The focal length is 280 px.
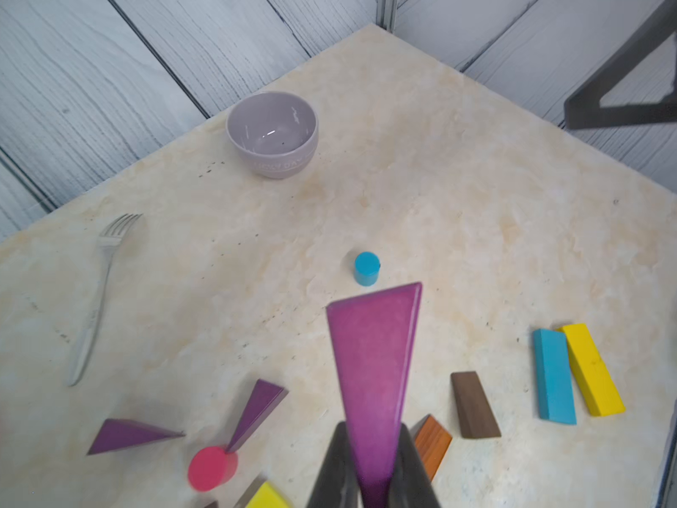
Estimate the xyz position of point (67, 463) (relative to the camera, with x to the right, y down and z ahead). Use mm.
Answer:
(-233, 170, 258)

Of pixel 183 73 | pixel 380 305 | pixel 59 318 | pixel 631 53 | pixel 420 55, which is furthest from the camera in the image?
pixel 420 55

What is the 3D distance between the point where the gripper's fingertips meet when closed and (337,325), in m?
0.05

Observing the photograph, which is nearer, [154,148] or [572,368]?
[572,368]

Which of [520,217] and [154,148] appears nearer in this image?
[520,217]

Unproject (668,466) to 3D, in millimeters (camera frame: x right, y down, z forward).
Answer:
(333, 200, 245)

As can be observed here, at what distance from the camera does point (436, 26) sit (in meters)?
0.56

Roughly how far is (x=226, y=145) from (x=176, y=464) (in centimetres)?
36.9

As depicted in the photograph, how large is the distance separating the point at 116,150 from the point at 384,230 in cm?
38.4

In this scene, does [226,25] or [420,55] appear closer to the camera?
[226,25]

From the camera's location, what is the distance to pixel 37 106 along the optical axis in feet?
1.19

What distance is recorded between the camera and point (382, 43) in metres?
0.58

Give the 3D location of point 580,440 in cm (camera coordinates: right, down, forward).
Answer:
(24.5, 17.7, 25.7)

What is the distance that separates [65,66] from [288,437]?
0.45 m

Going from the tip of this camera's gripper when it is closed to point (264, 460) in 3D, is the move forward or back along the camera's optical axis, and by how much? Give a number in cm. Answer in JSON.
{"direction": "forward", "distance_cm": 16.3}

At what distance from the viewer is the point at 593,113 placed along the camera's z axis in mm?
145

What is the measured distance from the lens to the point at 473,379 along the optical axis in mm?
279

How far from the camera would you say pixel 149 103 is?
43.1 centimetres

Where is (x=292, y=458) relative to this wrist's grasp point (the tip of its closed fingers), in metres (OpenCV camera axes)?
(-0.050, 0.120, 0.163)

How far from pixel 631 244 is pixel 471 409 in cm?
34.4

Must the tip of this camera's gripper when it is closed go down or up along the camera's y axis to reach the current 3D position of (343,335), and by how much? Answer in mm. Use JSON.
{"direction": "up", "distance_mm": 37}

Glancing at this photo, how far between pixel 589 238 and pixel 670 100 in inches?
11.78

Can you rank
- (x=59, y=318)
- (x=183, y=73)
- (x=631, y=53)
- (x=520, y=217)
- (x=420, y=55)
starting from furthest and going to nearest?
1. (x=420, y=55)
2. (x=183, y=73)
3. (x=520, y=217)
4. (x=59, y=318)
5. (x=631, y=53)

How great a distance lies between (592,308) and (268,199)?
431mm

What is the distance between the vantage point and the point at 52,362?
29.8cm

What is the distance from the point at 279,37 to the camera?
0.52 meters

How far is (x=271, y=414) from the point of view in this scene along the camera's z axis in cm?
27.3
